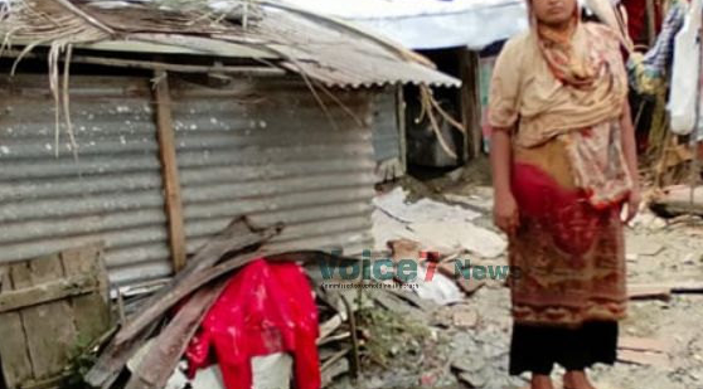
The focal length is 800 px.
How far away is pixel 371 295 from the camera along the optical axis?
578 centimetres

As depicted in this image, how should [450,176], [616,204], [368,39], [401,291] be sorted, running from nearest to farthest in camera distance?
[616,204], [368,39], [401,291], [450,176]

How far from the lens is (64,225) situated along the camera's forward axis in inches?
170

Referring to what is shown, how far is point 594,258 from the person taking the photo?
3681 mm

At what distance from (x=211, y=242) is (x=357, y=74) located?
4.25 feet

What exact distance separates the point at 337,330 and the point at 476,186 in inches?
222

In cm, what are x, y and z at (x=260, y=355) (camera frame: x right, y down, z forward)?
(-47, 85, 423)

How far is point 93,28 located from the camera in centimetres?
388

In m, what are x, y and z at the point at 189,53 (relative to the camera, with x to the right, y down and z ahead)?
(-0.84, -0.74, 4.34)

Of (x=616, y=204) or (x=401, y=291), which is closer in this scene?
(x=616, y=204)

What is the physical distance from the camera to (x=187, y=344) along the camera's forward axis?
4070 mm

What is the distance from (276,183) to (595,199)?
2.10 metres

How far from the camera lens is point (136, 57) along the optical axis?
442 cm

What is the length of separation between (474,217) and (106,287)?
493 centimetres

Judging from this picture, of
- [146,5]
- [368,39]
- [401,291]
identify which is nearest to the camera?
[146,5]

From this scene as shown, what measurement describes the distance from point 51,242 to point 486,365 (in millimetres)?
2660

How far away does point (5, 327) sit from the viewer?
13.7 feet

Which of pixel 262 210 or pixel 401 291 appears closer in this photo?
pixel 262 210

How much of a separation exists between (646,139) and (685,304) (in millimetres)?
4485

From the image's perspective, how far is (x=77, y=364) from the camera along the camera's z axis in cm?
432

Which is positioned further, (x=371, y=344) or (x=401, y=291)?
(x=401, y=291)

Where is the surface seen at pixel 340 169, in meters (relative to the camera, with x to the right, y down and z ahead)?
(-0.06, -0.16, 5.21)

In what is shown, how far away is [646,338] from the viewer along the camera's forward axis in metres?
5.32
